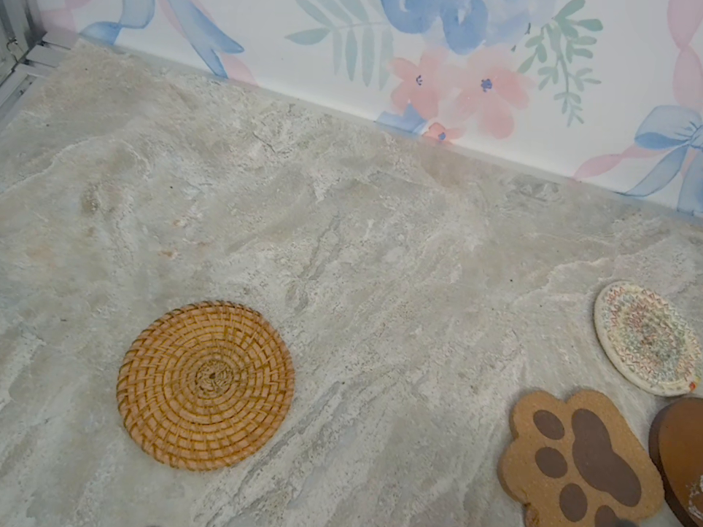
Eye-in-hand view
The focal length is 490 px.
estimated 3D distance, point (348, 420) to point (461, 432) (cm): 8.0
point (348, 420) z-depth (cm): 32.5
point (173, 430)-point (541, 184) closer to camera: point (173, 430)
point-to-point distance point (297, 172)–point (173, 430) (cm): 22.3
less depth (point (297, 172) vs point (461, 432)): point (461, 432)
